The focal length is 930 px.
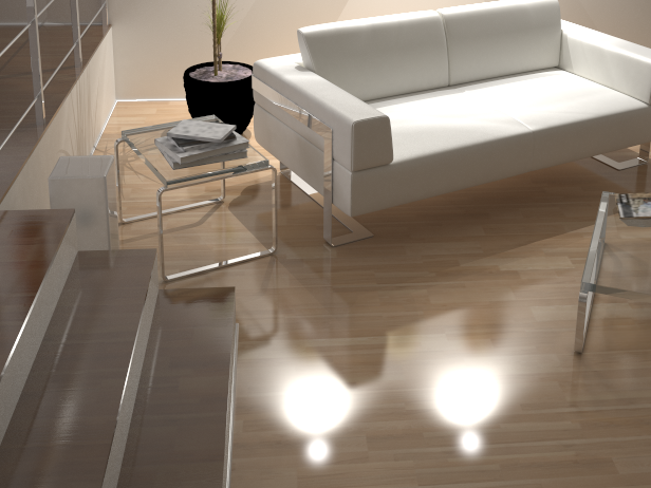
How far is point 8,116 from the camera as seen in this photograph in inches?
148

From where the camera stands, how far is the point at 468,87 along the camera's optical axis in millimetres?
4285

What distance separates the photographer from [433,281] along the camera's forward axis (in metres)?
3.53

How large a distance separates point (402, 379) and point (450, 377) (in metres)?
0.15

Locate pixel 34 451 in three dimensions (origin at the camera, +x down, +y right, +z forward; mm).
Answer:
(456, -659, 2292)

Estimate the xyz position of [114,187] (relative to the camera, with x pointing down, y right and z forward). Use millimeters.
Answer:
(-205, -750, 3372)

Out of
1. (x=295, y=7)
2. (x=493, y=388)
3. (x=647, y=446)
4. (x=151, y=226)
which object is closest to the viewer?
(x=647, y=446)

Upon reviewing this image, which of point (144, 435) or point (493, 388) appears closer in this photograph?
point (144, 435)

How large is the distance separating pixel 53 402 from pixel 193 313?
696 mm

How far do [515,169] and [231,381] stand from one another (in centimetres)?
158

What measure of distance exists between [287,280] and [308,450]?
90 centimetres

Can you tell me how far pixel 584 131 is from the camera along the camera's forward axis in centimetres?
398

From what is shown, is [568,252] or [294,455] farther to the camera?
[568,252]

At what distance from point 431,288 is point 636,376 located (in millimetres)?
789

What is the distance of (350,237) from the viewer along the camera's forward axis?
382cm

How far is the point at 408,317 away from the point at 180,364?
862 mm

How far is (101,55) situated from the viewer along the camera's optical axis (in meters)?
4.79

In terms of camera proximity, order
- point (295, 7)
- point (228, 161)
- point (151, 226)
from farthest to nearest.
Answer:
1. point (295, 7)
2. point (151, 226)
3. point (228, 161)

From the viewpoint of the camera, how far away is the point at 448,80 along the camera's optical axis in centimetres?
428

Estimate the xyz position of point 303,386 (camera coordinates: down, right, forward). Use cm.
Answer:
(42, -6, 299)

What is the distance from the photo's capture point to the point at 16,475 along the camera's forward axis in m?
2.23

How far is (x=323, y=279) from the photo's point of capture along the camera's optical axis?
3.54m
